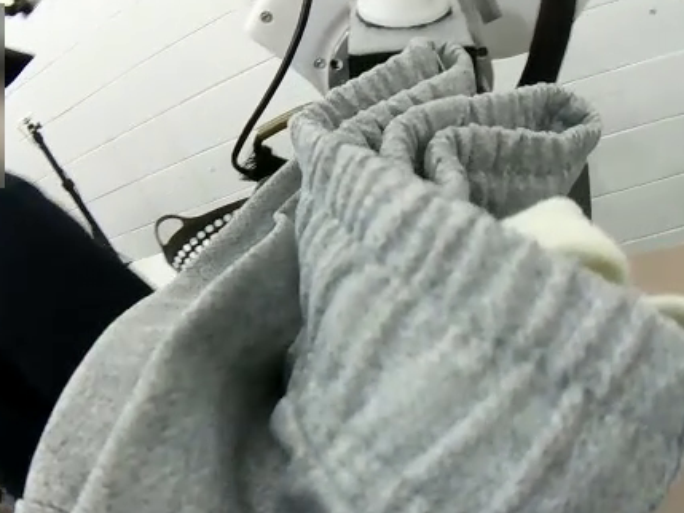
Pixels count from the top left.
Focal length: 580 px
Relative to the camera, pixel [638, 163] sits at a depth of 1.69 metres.
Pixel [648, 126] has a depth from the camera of 1.61 metres.
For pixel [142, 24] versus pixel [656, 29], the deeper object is pixel [142, 24].
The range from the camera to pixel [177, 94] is 1.89 metres.
